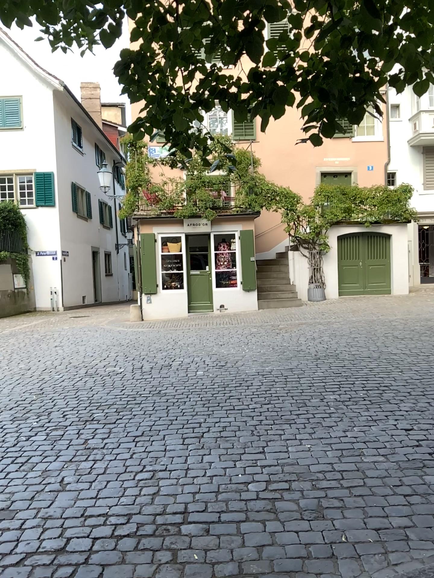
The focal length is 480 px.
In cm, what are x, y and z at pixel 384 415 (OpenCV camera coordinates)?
(154, 118, 445)

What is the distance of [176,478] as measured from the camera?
3.48 m

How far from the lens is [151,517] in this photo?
9.74 ft

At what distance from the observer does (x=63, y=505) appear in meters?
3.16

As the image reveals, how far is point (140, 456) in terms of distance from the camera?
3.90m

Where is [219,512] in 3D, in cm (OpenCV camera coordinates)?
(1, 140, 300)

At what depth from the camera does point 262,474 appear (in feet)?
11.5

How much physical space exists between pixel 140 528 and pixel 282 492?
3.16ft

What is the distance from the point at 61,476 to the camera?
3.61m

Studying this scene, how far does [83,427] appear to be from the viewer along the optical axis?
468 cm

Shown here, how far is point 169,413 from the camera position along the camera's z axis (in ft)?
16.2

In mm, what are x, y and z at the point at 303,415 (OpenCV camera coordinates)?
(812, 1225, 4602)

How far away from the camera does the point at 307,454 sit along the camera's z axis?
12.4ft

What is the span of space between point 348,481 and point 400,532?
658 mm
